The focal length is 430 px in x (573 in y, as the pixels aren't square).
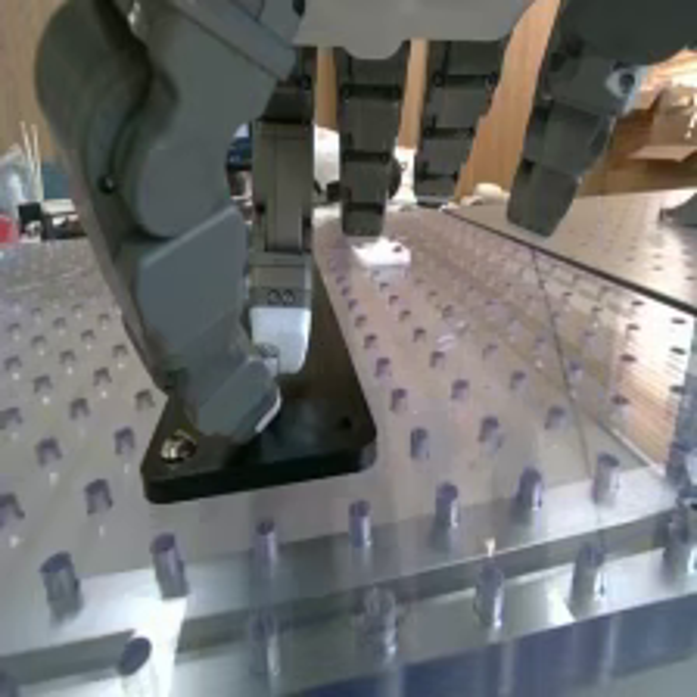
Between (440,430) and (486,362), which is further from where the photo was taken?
(486,362)

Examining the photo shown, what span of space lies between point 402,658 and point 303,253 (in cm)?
9.4

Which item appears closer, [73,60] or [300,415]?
[73,60]

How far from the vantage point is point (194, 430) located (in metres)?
0.135

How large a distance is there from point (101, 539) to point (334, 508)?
6.2 centimetres

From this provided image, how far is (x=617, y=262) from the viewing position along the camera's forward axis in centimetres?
30.9

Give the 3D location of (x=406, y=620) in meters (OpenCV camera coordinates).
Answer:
(0.011, 0.044, 0.091)

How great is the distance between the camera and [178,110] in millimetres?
60

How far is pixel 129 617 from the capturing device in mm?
93

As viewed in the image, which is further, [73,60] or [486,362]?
[486,362]

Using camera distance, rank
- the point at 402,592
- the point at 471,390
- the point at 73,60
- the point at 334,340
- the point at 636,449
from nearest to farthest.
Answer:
the point at 73,60, the point at 402,592, the point at 636,449, the point at 471,390, the point at 334,340

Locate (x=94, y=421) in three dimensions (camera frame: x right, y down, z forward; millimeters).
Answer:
(-98, 21, 160)

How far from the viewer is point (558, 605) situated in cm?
9.1

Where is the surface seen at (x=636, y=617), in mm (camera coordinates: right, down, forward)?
(60, 43, 90)

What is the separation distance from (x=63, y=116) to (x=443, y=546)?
10.0 centimetres

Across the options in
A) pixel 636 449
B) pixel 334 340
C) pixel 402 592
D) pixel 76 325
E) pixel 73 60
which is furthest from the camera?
pixel 76 325

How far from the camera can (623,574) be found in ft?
0.315

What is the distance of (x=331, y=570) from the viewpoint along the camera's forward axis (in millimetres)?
101

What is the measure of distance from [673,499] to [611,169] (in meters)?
3.588

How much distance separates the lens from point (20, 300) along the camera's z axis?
298 mm

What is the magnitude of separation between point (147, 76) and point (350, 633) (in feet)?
0.279

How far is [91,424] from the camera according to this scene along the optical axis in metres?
0.159

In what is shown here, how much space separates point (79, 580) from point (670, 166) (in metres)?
3.368
